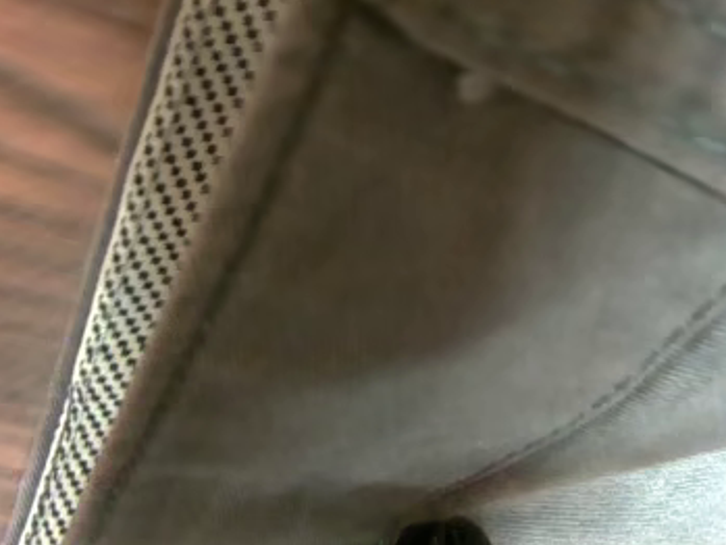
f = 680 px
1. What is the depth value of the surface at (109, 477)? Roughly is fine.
10 cm
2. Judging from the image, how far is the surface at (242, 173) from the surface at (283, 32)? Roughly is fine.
2 cm
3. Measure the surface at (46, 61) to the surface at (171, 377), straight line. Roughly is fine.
4 cm
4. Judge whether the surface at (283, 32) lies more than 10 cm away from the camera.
no
